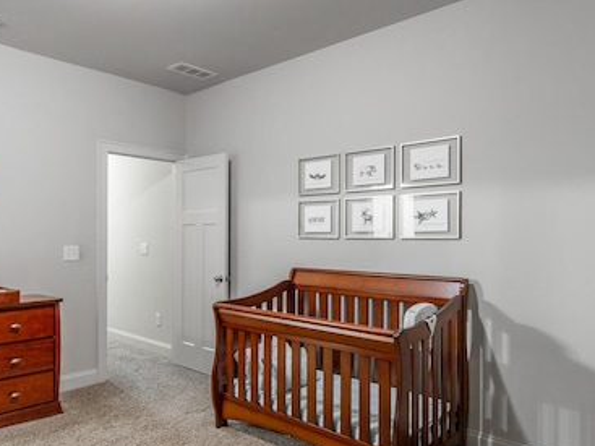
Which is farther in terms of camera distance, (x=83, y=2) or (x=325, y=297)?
(x=325, y=297)

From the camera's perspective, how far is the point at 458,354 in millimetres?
2620

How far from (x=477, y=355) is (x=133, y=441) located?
77.9 inches

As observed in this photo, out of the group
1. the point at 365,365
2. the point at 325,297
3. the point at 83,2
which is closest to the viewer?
the point at 365,365

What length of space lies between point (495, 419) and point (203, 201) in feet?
8.72

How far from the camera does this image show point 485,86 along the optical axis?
2771 millimetres

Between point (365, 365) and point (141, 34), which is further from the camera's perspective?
point (141, 34)

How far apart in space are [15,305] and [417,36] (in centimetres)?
292

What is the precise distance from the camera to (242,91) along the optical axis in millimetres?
4039

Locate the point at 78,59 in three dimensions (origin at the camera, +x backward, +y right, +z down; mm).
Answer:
(-3594, -1636, -1216)

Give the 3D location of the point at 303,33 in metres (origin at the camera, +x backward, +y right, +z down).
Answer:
(-3.23, 0.03, -1.22)

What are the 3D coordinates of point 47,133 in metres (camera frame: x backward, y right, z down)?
(-3.54, -1.86, -0.66)

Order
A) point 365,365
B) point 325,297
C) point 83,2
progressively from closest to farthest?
point 365,365 → point 83,2 → point 325,297

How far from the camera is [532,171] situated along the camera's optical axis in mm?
2614

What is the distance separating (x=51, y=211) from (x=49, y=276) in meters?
0.49

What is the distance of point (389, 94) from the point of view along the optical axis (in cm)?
316

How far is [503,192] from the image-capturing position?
2.70 m

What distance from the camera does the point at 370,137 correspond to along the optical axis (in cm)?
324

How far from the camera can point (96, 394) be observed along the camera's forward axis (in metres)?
3.49

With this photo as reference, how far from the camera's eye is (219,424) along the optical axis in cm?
294

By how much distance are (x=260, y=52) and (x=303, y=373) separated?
2228 millimetres

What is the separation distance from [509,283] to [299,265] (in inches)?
57.3
